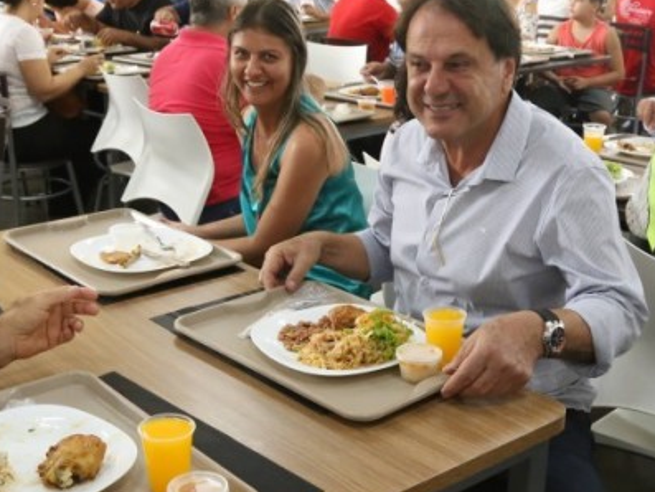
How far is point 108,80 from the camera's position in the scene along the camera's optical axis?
4.04 m

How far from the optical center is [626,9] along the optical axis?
6.09 m

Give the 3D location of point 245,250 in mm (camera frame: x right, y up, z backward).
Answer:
(-209, -10, -2398)

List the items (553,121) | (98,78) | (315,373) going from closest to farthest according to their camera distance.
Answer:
(315,373)
(553,121)
(98,78)

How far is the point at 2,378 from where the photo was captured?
1524mm

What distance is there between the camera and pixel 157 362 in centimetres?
159

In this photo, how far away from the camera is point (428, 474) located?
1.27 meters

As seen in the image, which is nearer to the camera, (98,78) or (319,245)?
(319,245)

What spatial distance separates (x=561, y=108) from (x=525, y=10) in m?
1.46

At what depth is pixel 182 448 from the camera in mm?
1217

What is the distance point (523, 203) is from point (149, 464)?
2.99ft

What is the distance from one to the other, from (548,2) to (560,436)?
20.3 ft

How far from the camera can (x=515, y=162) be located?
5.96 feet

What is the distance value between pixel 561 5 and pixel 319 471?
6605mm

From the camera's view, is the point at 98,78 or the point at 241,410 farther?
the point at 98,78

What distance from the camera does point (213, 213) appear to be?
11.4 feet

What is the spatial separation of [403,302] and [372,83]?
2700 mm

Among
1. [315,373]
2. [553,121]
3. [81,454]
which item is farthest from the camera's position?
[553,121]

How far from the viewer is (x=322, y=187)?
2437 mm

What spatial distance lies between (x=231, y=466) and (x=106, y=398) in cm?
27

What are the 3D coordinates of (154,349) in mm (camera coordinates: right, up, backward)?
(-301, -179, -1640)

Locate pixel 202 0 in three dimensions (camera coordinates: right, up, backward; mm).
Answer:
(-492, 960, -3691)
